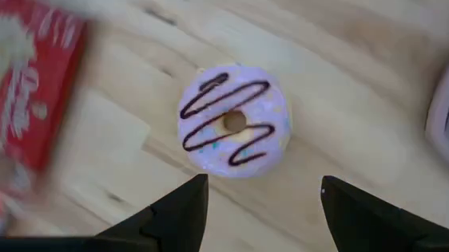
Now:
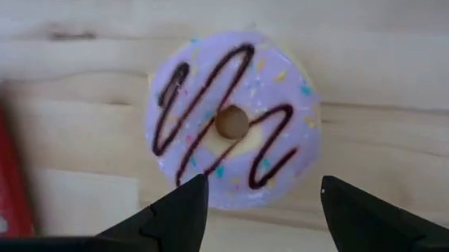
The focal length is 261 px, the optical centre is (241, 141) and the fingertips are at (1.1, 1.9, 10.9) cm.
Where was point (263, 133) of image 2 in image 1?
[252, 135]
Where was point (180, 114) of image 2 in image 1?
[209, 101]
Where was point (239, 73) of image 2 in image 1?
[254, 95]
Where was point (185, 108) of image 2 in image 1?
[214, 98]
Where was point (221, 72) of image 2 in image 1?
[245, 89]
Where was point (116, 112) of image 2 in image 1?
[162, 77]
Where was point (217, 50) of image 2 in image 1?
[250, 76]
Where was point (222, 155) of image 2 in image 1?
[220, 137]
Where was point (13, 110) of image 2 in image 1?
[91, 41]
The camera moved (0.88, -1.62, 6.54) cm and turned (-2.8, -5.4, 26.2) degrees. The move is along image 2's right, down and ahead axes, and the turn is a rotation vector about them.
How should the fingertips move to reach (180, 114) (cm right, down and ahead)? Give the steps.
Match in image 1: (209, 101)
Lens distortion: small
Without the rotation = (209, 101) rotated by (2.8, 5.4, -26.2) degrees = (216, 101)
Disparity in x = 216 − 180 = 36 px
Pixels from centre = 216 − 241 = -25 px
Depth = (focal length × move right − pixels from centre × move ahead) / disparity = (261 × 0.88 − (-25) × 6.54) / 36 = (229.68 − (-163.5)) / 36 = 393.18 / 36 = 10.9 cm
Right of the camera = (x − centre x) × depth / focal length = (180 − 241) × 10.9 / 261 = -2.5 cm
Down from the camera = (y − centre y) × depth / focal length = (114 − 141) × 10.9 / 261 = -1.1 cm
Offset = (right, down, depth) − fingertips = (-2.5, -1.1, 10.9) − (1.1, 1.9, 10.9) = (-3.6, -3.0, 0.0) cm
Between the fingers? no
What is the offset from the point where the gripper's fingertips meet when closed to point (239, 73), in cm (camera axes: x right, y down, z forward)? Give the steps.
Match in image 1: (254, 95)
Lens distortion: small, but there's too little parallax to triangulate reliably
Depth ≈ 10.6 cm
Right of the camera = (x − centre x) × depth / focal length = (239 − 241) × 10.6 / 261 = -0.1 cm
Down from the camera = (y − centre y) × depth / focal length = (73 − 141) × 10.6 / 261 = -2.8 cm
Offset = (right, down, depth) − fingertips = (-0.1, -2.8, 10.6) − (1.1, 1.9, 10.9) = (-1.2, -4.7, -0.3) cm
Between the fingers? no
